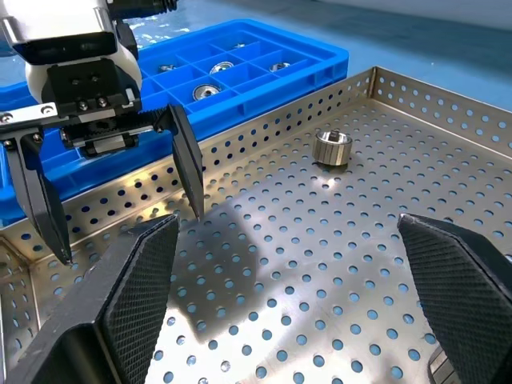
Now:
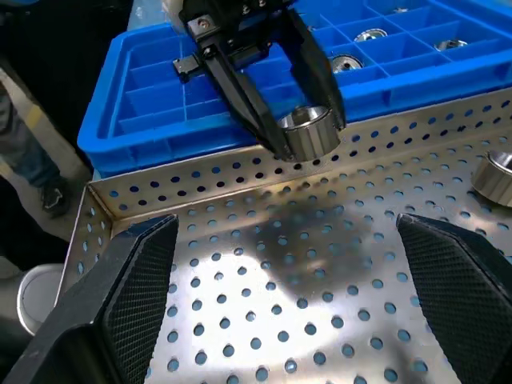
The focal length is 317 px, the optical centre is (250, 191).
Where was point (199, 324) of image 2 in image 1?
hidden
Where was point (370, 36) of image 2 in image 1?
[221, 68]
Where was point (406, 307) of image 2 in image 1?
[291, 247]
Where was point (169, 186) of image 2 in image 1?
[81, 217]
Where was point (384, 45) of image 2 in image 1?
[232, 73]
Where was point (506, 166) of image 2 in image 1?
[328, 139]
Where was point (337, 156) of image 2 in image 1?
[218, 160]
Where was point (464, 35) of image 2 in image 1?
[287, 58]
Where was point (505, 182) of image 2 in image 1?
[329, 149]
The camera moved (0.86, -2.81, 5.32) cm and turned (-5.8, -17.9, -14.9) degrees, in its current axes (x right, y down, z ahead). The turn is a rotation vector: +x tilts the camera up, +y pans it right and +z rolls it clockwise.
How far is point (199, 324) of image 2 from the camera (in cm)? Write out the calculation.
In image 1: hidden, so can't triangulate
Estimated depth ≈ 18.1 cm
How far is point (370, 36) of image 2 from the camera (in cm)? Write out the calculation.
In image 1: (221, 68)
Lens distortion: small
Without the rotation = (221, 68) rotated by (5.8, 17.9, 14.9) degrees = (362, 34)
Shift in x = 362 - 370 = -8 px, too small to triangulate
Estimated depth ≈ 33.1 cm
